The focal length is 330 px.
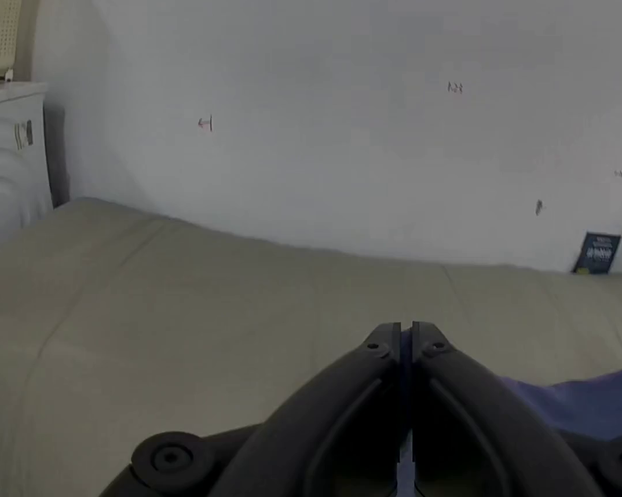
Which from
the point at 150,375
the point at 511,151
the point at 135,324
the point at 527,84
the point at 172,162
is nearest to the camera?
the point at 150,375

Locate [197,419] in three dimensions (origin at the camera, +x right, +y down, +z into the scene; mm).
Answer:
(-167, 235, 414)

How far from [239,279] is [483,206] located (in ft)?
2.186

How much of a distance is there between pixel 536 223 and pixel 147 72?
125.4 centimetres

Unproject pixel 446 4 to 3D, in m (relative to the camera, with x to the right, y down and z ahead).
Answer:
(0.298, -0.587, 0.591)

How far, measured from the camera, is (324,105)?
2.552 ft

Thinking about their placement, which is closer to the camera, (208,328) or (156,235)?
(208,328)

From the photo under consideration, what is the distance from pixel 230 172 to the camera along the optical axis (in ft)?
2.993

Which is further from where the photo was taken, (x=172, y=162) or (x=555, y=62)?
(x=172, y=162)

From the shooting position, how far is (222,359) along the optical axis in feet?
1.695

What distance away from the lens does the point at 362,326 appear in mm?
616

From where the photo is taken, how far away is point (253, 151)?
2.862 ft

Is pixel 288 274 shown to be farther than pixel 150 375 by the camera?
Yes

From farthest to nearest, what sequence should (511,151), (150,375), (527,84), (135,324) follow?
(511,151) → (527,84) → (135,324) → (150,375)

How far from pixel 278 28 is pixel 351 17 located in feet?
0.618

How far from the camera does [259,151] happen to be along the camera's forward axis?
868 millimetres

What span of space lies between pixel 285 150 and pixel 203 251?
0.335 m

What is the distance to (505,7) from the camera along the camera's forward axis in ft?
1.820

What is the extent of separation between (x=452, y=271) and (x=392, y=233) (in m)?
0.199

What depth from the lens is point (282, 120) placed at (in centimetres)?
81.7

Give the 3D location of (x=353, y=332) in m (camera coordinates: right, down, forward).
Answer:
(0.072, 0.155, 0.598)

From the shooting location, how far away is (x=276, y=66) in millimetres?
753

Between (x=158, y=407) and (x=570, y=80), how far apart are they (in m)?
1.134
